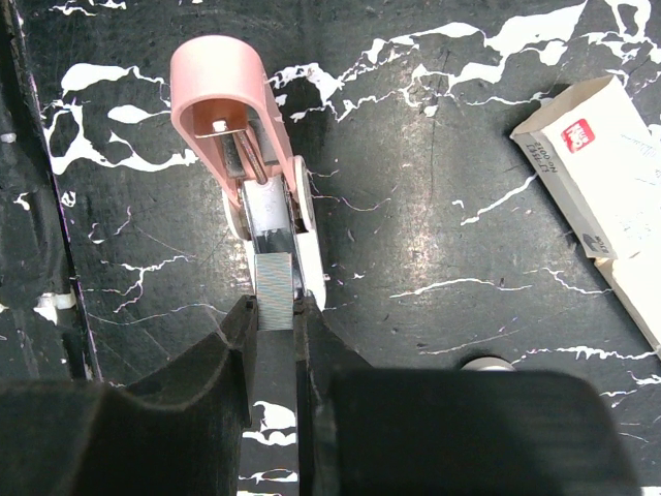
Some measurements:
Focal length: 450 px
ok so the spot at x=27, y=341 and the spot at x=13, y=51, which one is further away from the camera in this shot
Out of the spot at x=27, y=341 and the spot at x=13, y=51, the one further from the camera is the spot at x=27, y=341.
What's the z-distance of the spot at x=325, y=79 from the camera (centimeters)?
The z-distance from the camera to the spot at x=325, y=79 is 15.9 cm.
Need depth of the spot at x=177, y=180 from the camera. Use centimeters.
The estimated depth of the spot at x=177, y=180 from the camera is 16.9 cm.
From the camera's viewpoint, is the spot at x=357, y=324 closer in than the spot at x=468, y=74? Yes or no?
no
